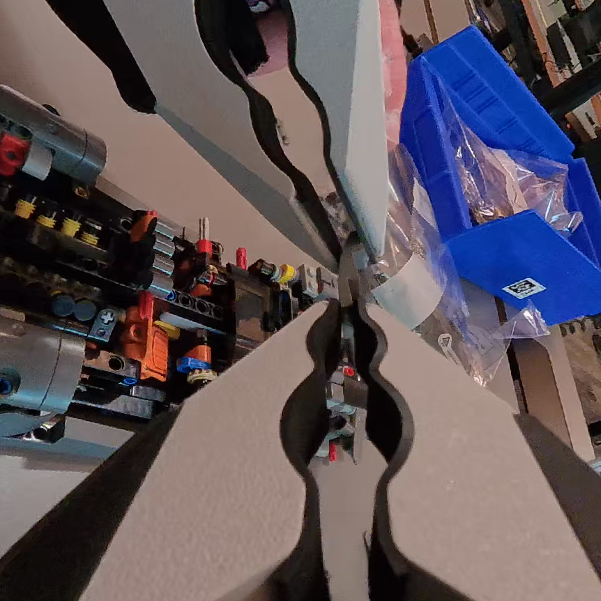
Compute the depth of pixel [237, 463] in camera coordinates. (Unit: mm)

83 mm.

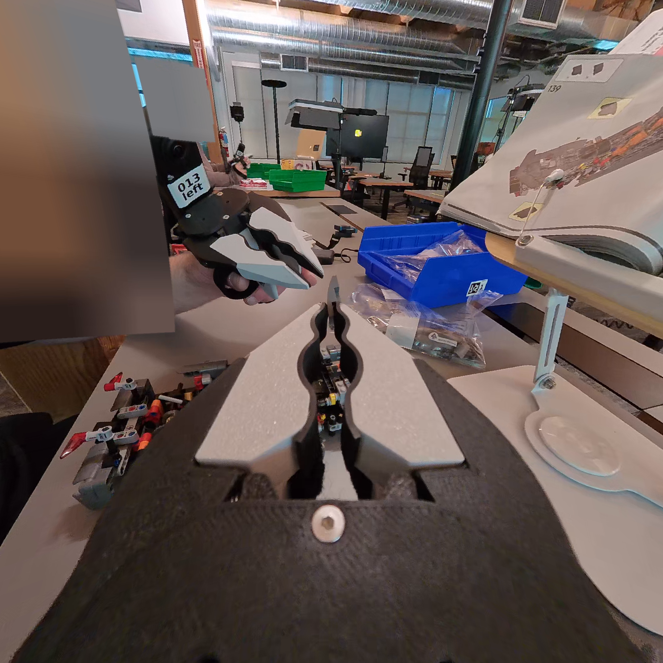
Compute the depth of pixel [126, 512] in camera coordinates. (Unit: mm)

54 mm.

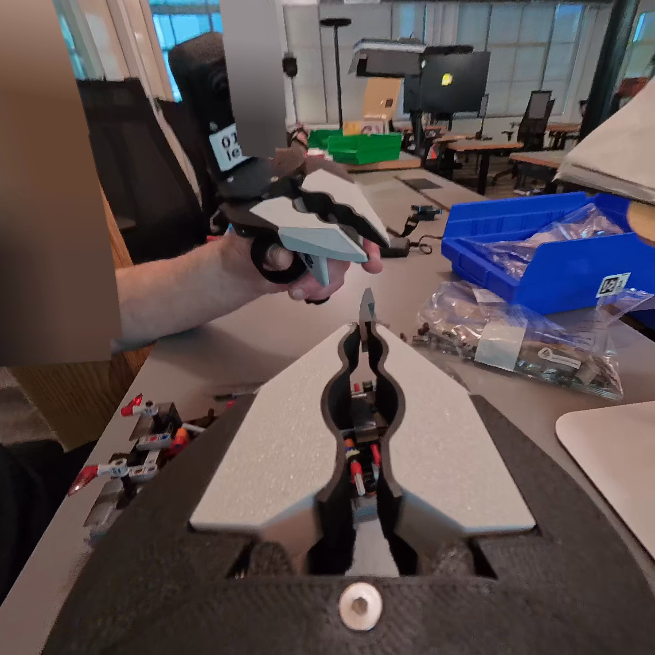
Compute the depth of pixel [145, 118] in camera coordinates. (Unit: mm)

1284 mm.

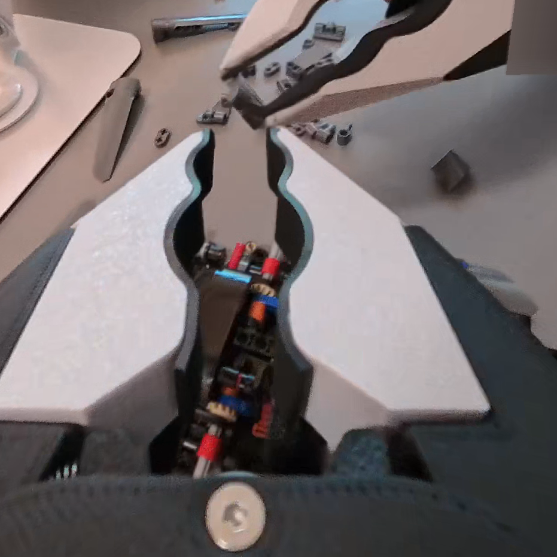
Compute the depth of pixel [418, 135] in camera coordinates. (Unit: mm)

305 mm.

